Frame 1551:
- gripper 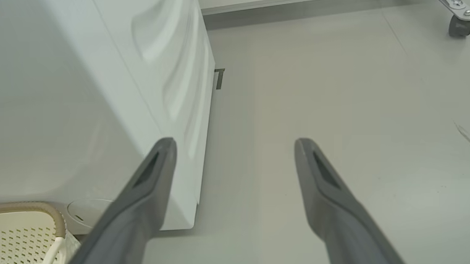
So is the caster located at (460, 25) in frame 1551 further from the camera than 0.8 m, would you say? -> No.
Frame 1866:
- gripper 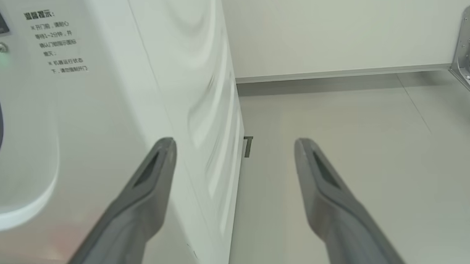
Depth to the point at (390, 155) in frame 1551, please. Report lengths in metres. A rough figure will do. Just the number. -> 0.46
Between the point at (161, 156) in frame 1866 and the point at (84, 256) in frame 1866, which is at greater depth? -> point at (161, 156) in frame 1866
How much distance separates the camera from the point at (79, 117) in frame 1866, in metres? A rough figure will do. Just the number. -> 0.21
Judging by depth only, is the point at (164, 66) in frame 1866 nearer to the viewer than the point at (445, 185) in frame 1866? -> Yes.
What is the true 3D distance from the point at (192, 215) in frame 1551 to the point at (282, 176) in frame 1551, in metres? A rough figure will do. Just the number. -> 0.15
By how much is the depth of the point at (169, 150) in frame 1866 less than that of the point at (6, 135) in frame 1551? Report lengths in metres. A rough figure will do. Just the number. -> 0.16
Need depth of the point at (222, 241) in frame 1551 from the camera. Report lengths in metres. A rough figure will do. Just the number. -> 0.41
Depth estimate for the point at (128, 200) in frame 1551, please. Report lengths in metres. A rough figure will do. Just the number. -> 0.07
